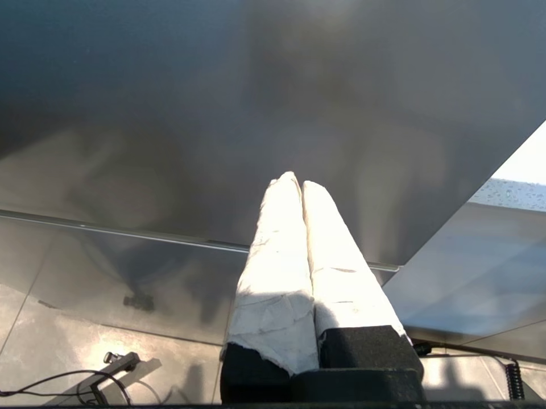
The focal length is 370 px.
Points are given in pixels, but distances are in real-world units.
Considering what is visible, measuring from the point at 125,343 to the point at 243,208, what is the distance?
0.888m

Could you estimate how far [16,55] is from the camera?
245mm

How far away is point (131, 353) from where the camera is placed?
3.297 ft

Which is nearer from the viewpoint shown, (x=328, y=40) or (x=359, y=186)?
(x=328, y=40)

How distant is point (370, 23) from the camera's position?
0.195 metres

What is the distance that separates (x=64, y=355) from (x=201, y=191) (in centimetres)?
96.5

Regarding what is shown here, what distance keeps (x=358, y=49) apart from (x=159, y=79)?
129mm

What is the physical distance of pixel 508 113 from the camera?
0.762 feet

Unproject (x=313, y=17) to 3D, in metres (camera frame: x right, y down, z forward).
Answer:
(0.021, -0.099, 0.196)

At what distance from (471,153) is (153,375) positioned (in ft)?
3.370

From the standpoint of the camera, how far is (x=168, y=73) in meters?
0.240

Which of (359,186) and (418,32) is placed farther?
(359,186)

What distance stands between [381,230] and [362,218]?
0.029m

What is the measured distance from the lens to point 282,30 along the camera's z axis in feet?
0.673

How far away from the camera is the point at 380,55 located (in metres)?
0.210

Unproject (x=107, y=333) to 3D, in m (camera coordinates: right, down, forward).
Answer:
(-0.488, 0.381, 1.064)

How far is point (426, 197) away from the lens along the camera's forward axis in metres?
0.315

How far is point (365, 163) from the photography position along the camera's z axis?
28.8 cm

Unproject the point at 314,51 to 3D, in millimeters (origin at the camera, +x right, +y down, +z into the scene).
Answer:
(23, -88, 214)
